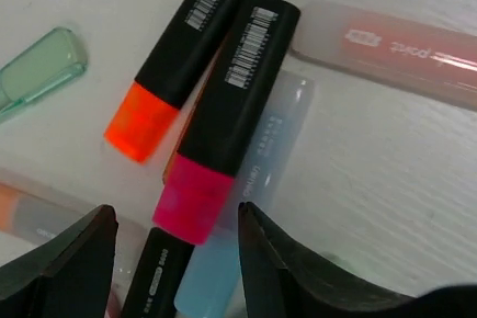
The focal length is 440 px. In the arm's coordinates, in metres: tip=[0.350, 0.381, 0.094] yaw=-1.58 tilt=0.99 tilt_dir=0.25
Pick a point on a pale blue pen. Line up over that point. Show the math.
Pale blue pen: at (213, 270)
Spot straight below the gripper: (206, 209)
Error right in the image: about -0.002 m
Error up in the image: about -0.027 m
Image right, in the arm's axes = (cos(yaw), sin(yaw)) = (cos(-1.58), sin(-1.58)) = (-0.009, -1.000)
Image up, in the arm's axes = (-sin(yaw), cos(yaw)) = (1.000, -0.009)
Move = error right * image right + error up * image up = -0.002 * (-0.009, -1.000) + (-0.027) * (1.000, -0.009) = (-0.027, 0.002) m
New position = tip + move = (0.350, 0.381) + (-0.027, 0.002) = (0.323, 0.383) m
Distance to move = sqrt((-0.027)^2 + 0.002^2) = 0.027 m
Lined up already (within 0.02 m)? 0.027 >= 0.02, so no
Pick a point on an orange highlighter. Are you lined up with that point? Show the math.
Orange highlighter: at (183, 44)
Spot straight below the gripper: (206, 209)
Error right in the image: about -0.012 m
Error up in the image: about 0.072 m
Image right, in the arm's axes = (cos(yaw), sin(yaw)) = (cos(-1.58), sin(-1.58)) = (-0.009, -1.000)
Image up, in the arm's axes = (-sin(yaw), cos(yaw)) = (1.000, -0.009)
Move = error right * image right + error up * image up = -0.012 * (-0.009, -1.000) + 0.072 * (1.000, -0.009) = (0.072, 0.011) m
New position = tip + move = (0.350, 0.381) + (0.072, 0.011) = (0.422, 0.392) m
Distance to move = sqrt(0.072^2 + 0.011^2) = 0.073 m
Lined up (within 0.02 m)? 0.073 >= 0.02, so no
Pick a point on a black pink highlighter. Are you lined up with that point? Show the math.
Black pink highlighter: at (224, 111)
Spot straight below the gripper: (206, 209)
Error right in the image: about 0.010 m
Error up in the image: about 0.039 m
Image right, in the arm's axes = (cos(yaw), sin(yaw)) = (cos(-1.58), sin(-1.58)) = (-0.009, -1.000)
Image up, in the arm's axes = (-sin(yaw), cos(yaw)) = (1.000, -0.009)
Move = error right * image right + error up * image up = 0.010 * (-0.009, -1.000) + 0.039 * (1.000, -0.009) = (0.039, -0.010) m
New position = tip + move = (0.350, 0.381) + (0.039, -0.010) = (0.389, 0.371) m
Distance to move = sqrt(0.039^2 + (-0.010)^2) = 0.040 m
Lined up (within 0.02 m)? 0.040 >= 0.02, so no
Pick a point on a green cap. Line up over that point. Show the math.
Green cap: at (25, 79)
Spot straight below the gripper: (206, 209)
Error right in the image: about -0.103 m
Error up in the image: about 0.066 m
Image right, in the arm's axes = (cos(yaw), sin(yaw)) = (cos(-1.58), sin(-1.58)) = (-0.009, -1.000)
Image up, in the arm's axes = (-sin(yaw), cos(yaw)) = (1.000, -0.009)
Move = error right * image right + error up * image up = -0.103 * (-0.009, -1.000) + 0.066 * (1.000, -0.009) = (0.067, 0.102) m
New position = tip + move = (0.350, 0.381) + (0.067, 0.102) = (0.417, 0.483) m
Distance to move = sqrt(0.067^2 + 0.102^2) = 0.122 m
Lined up already (within 0.02 m)? 0.122 >= 0.02, so no
